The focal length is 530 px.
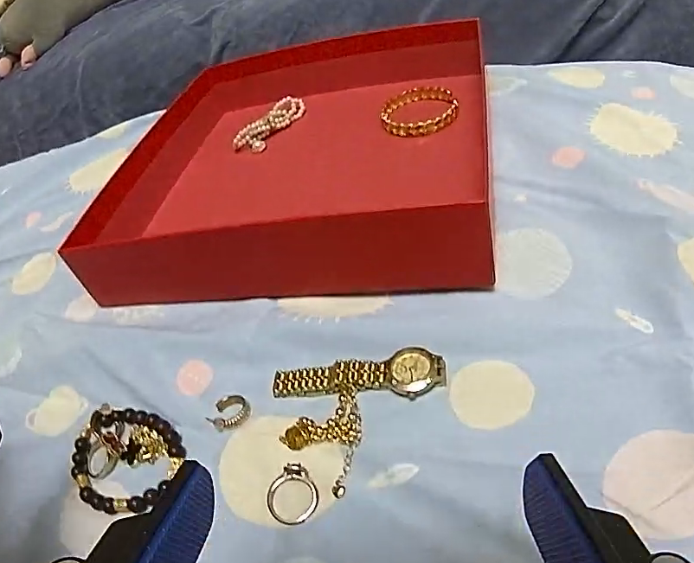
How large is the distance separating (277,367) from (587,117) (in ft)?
0.865

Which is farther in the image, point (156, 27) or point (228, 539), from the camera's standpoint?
point (156, 27)

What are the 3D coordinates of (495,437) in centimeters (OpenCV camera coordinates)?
(5.7, 5.9, 19.3)

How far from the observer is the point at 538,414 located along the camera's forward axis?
19.5cm

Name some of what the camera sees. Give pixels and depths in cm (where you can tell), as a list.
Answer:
- gold link watch [365, 376]: 22.5 cm
- silver ring [292, 497]
- crumpled gold chain [330, 431]

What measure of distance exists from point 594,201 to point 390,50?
21.7 centimetres

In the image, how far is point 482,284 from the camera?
0.240 m

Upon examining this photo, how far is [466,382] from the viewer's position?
0.703ft

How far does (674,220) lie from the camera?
23.7 centimetres

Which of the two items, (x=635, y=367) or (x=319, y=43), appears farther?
(x=319, y=43)

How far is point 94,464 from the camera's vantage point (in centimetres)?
22.7

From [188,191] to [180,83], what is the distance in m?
0.651

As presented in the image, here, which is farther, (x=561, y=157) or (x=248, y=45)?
(x=248, y=45)

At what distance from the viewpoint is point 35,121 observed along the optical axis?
3.361 ft

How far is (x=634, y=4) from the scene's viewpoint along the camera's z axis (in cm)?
65.9

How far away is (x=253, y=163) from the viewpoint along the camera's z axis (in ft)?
1.259

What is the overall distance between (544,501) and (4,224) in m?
0.516

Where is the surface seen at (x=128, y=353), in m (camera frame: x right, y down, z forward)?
(-0.115, 0.036, 0.263)
